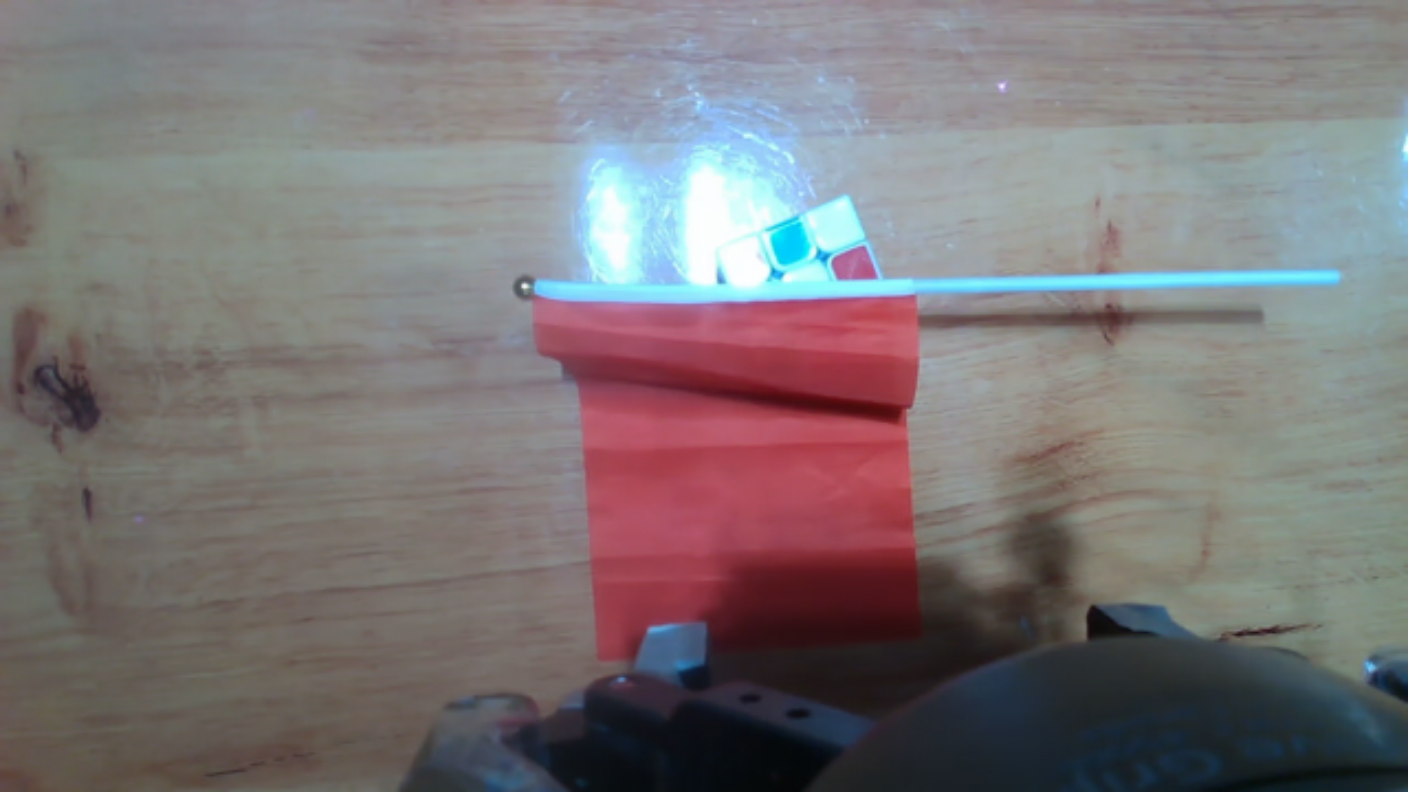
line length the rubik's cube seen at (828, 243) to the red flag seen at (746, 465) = 106 mm
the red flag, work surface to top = 66 mm
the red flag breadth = 138 mm
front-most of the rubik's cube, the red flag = The rubik's cube
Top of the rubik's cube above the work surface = 55 mm
